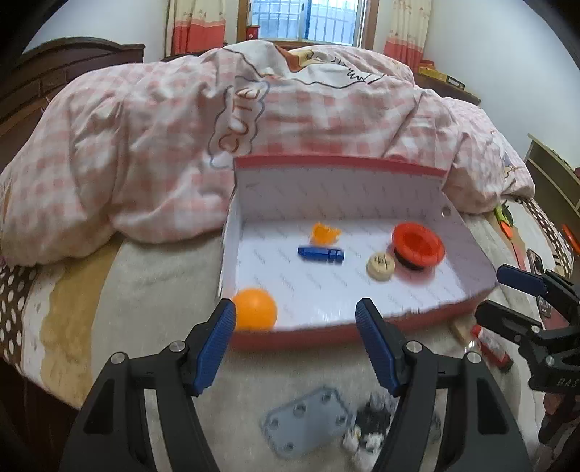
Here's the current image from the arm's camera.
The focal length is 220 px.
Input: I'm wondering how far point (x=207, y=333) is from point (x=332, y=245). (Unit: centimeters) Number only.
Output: 19.3
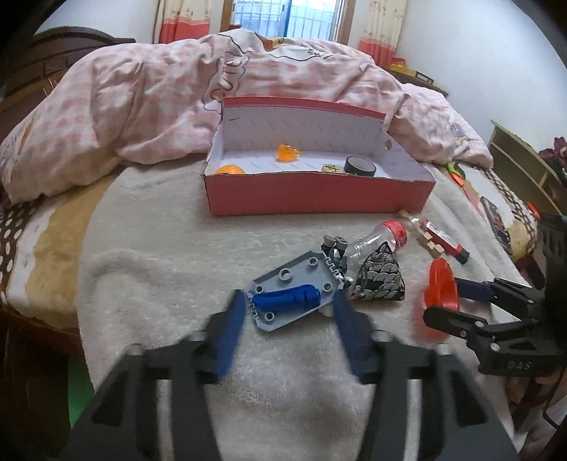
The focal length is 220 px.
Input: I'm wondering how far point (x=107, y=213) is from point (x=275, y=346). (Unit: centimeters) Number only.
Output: 23.0
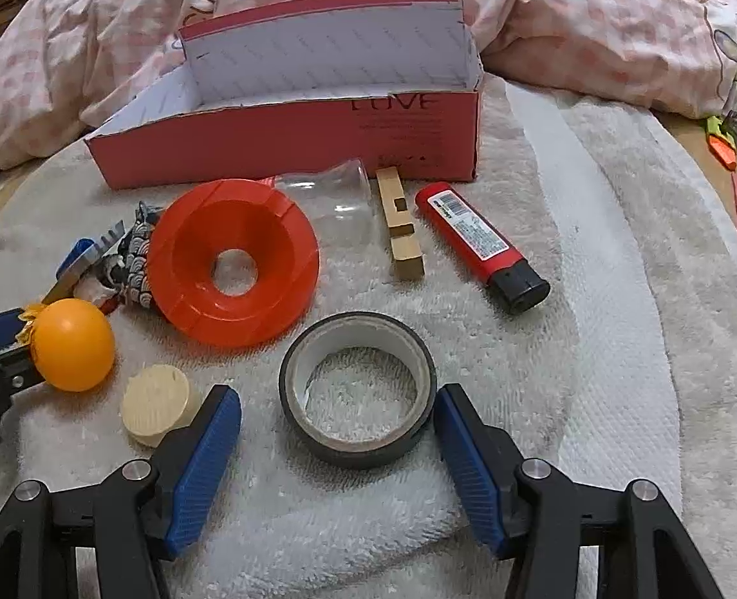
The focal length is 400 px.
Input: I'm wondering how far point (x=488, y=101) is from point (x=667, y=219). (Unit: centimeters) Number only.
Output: 17.0
